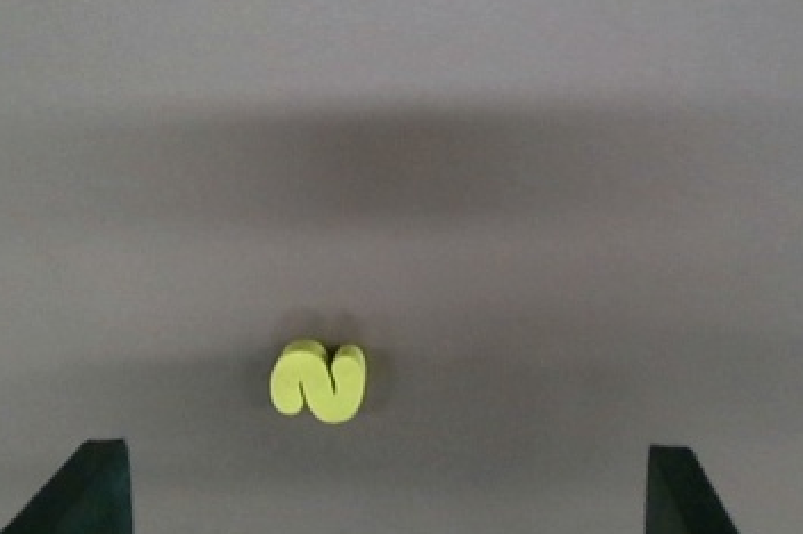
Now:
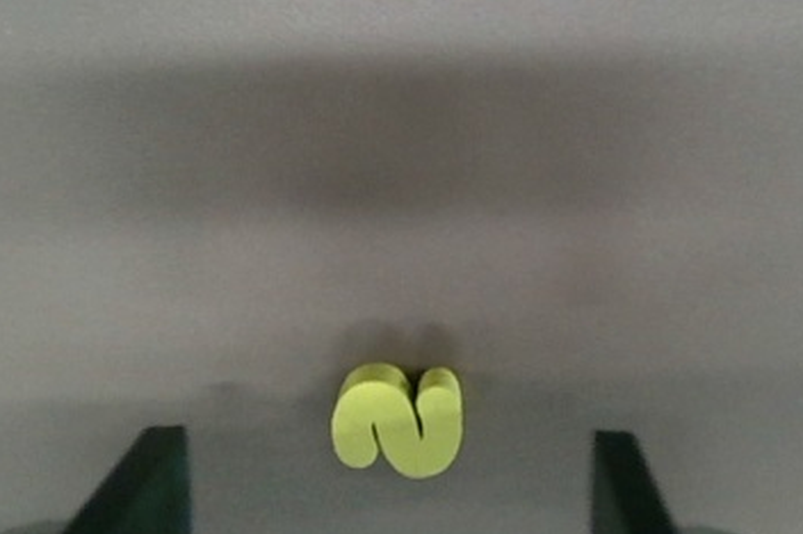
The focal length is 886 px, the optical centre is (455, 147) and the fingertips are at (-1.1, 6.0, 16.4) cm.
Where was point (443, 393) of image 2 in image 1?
[351, 361]
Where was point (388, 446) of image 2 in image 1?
[313, 398]
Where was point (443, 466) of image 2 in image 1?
[350, 414]
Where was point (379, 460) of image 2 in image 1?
[304, 409]
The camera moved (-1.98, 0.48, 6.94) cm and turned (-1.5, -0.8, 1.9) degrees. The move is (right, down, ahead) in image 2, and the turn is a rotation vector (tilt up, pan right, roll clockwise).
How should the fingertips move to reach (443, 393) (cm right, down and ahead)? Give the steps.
In image 1: (351, 361)
Lens distortion: small
With the camera's turn undone = (351, 361) rotated by (1.5, 0.8, -1.9) degrees = (371, 339)
Parallax in x = 371 - 443 = -72 px
Pixels from centre = 371 - 455 = -84 px
Depth = (focal length * move right - pixels from centre * move ahead) / parallax = (886 * (-1.98) - (-84) * 6.94) / (-72) = (-1754.28 - (-582.96)) / (-72) = -1171.32 / (-72) = 16.3 cm
Right of the camera = (x - centre x) * depth / focal length = (443 - 455) * 16.3 / 886 = -0.2 cm
Down from the camera = (y - centre y) * depth / focal length = (393 - 147) * 16.3 / 886 = 4.5 cm
Offset = (right, down, depth) - fingertips = (-0.2, 4.5, 16.3) - (-1.1, 6.0, 16.4) = (0.9, -1.5, -0.1) cm
Between the fingers? maybe
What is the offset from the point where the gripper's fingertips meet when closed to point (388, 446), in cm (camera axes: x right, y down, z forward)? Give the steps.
In image 1: (313, 398)
Lens distortion: small
With the camera's turn undone = (313, 398) rotated by (1.5, 0.8, -1.9) degrees = (335, 377)
Parallax in y = 377 - 446 = -69 px
Pixels from centre = 377 - 147 = 230 px
Depth = (focal length * move down - pixels from centre * move ahead) / parallax = (886 * 0.48 - 230 * 6.94) / (-69) = (425.28 - 1596.2) / (-69) = -1170.92 / (-69) = 17.0 cm
Right of the camera = (x - centre x) * depth / focal length = (388 - 455) * 17.0 / 886 = -1.3 cm
Down from the camera = (y - centre y) * depth / focal length = (446 - 147) * 17.0 / 886 = 5.7 cm
Offset = (right, down, depth) - fingertips = (-1.3, 5.7, 17.0) - (-1.1, 6.0, 16.4) = (-0.2, -0.3, 0.6) cm
Between the fingers? maybe
